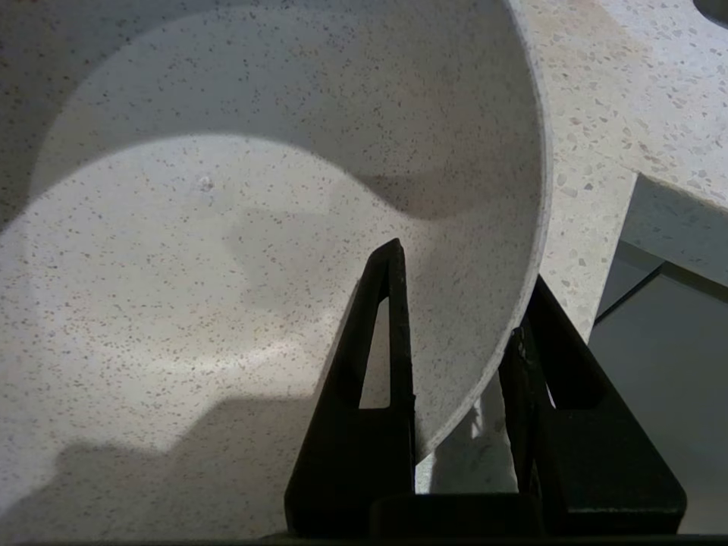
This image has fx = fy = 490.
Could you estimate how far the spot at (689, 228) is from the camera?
Close to 18.6 centimetres.

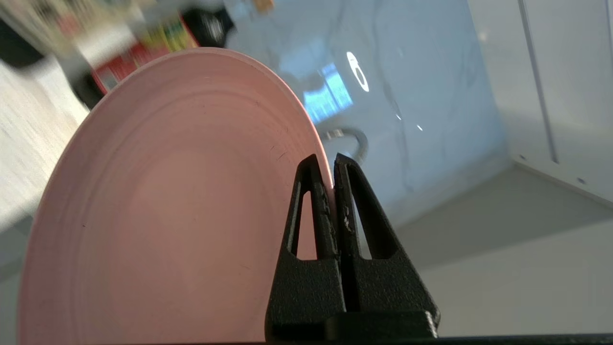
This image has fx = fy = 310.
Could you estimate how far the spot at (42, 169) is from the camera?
Close to 31.1 centimetres.

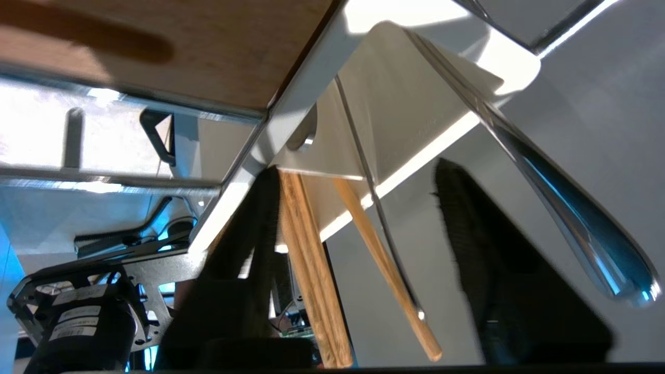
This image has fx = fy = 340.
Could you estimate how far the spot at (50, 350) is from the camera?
Close to 35.9 centimetres.

